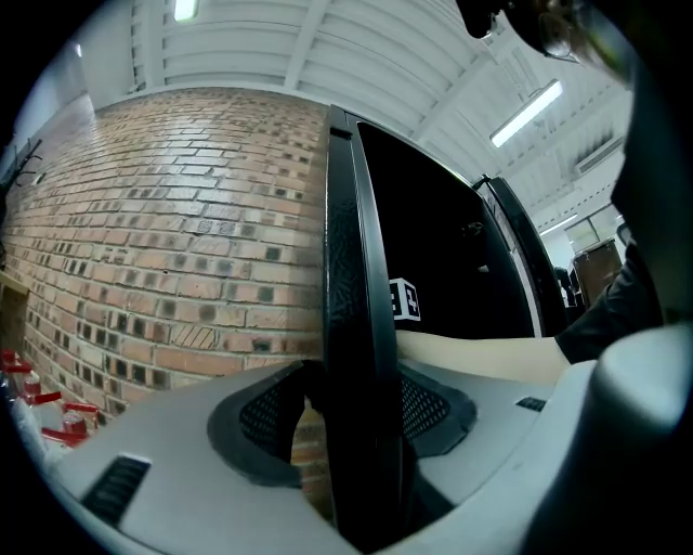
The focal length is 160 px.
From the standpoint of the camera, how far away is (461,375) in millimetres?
68

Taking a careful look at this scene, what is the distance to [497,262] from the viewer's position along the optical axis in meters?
0.253

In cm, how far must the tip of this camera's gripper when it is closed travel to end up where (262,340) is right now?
33.5

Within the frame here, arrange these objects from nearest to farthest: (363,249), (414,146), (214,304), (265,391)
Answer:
(265,391) < (363,249) < (414,146) < (214,304)

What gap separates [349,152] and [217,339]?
1.439ft

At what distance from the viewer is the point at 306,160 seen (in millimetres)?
617

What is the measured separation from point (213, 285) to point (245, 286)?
8.2 centimetres

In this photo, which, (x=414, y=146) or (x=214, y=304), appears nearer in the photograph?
(x=414, y=146)

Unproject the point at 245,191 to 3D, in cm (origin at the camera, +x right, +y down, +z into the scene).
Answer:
(-34.0, -27.8, 45.7)

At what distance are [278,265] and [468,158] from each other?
2.754 m

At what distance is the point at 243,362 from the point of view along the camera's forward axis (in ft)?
1.032

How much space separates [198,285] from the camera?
12.75 inches

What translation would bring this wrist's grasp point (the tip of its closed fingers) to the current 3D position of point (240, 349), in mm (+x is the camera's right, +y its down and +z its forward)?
(-256, 121, 213)

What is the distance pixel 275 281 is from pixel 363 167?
1.222ft

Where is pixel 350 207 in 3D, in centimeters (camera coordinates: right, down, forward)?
(0.2, -4.3, 9.9)

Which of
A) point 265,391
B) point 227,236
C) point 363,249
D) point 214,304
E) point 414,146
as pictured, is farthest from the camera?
point 227,236

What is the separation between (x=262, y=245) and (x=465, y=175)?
9.428 feet

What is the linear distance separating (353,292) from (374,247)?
0.098 feet

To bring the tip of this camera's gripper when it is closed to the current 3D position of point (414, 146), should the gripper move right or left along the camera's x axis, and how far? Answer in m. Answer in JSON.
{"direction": "right", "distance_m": 0.095}

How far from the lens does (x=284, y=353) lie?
0.359m

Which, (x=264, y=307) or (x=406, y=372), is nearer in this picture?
(x=406, y=372)

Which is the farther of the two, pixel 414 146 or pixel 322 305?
pixel 414 146

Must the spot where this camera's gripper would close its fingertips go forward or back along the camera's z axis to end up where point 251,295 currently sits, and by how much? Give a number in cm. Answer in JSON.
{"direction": "forward", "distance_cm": 26.4}

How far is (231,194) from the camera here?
0.433 m

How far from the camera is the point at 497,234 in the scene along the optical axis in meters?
0.256

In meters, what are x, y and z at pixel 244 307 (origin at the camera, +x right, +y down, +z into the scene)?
(-0.252, 0.079, 0.357)

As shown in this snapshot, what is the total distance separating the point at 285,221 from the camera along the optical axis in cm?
47.9
